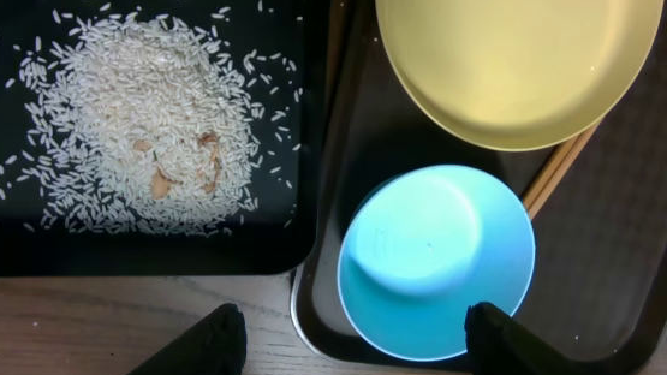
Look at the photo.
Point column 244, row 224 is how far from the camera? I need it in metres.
0.250 metres.
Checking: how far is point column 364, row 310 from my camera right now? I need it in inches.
9.6 inches.
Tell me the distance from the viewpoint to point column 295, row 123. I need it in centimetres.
24.1 centimetres.
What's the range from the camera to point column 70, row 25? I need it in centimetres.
21.4 centimetres.
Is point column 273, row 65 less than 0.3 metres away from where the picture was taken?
Yes.
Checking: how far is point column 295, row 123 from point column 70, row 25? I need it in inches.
5.1 inches.
